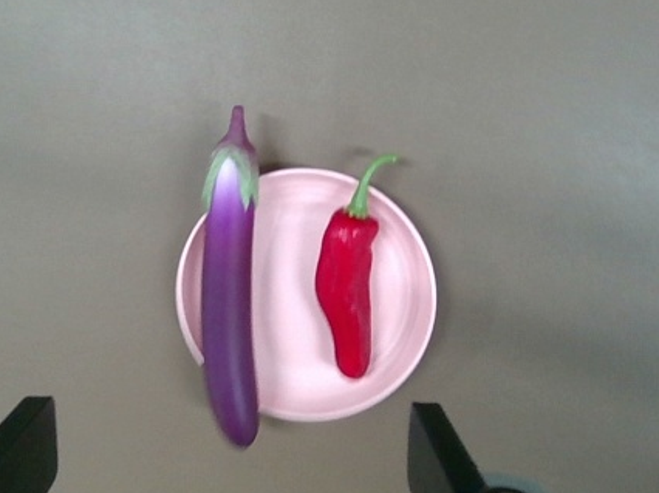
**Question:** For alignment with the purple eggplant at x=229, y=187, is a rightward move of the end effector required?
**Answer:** No.

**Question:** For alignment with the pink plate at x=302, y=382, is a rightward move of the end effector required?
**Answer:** Yes.

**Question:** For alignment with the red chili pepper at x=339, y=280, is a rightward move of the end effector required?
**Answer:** Yes.

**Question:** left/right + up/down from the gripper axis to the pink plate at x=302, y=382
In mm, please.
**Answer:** 35 millimeters to the right, 105 millimeters down.

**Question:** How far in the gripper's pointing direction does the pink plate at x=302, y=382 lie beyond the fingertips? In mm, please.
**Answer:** ~313 millimeters.

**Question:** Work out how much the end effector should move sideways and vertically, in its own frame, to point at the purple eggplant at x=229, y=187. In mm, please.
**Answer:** 18 millimeters to the left, 56 millimeters up.

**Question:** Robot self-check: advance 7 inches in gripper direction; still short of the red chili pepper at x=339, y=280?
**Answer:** Yes.

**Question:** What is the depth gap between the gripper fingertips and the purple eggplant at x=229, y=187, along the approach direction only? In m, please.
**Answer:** ~0.249 meters.

